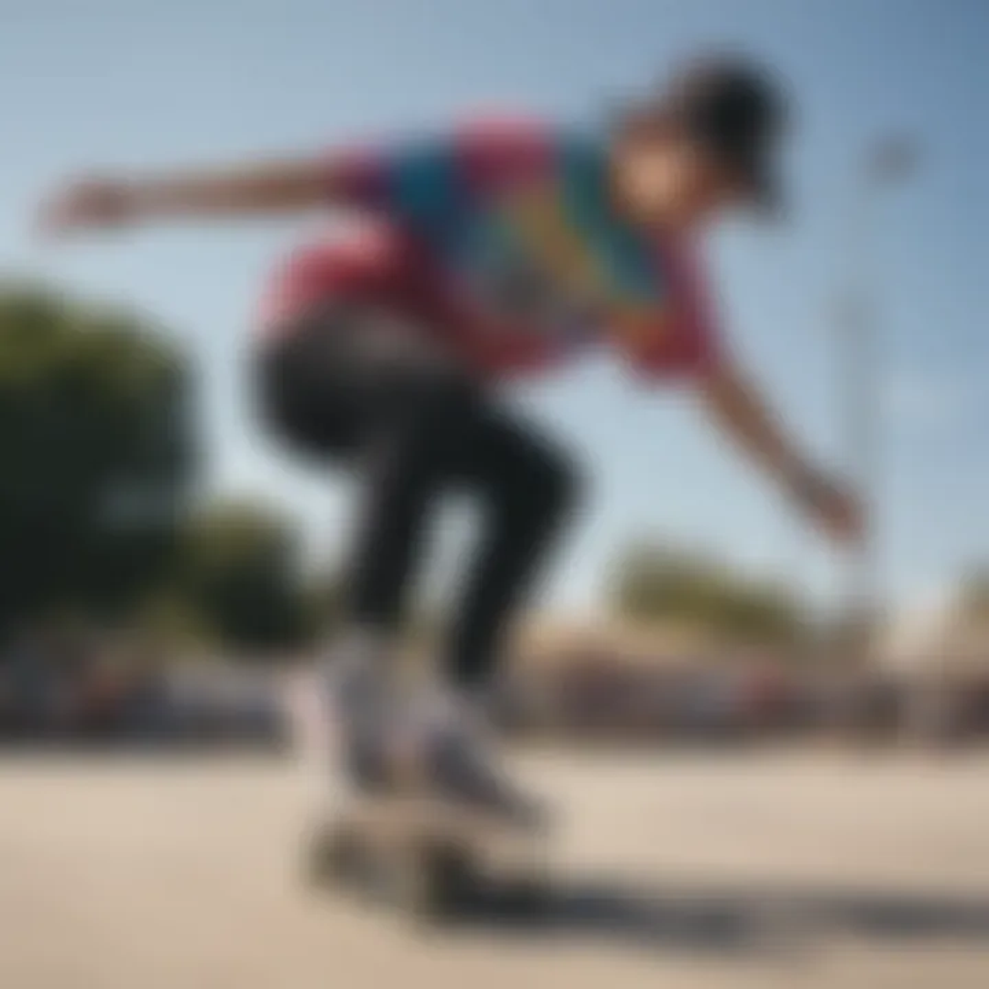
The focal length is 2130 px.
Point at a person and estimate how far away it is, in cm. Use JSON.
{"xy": [475, 326], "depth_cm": 396.5}
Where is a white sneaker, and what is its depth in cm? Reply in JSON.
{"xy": [467, 760], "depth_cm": 378.0}
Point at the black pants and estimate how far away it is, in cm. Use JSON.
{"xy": [414, 467], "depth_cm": 366.3}
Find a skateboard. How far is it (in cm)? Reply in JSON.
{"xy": [427, 857], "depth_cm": 357.1}
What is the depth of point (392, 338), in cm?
383.7
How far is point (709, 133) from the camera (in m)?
3.928
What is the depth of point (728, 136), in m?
3.930
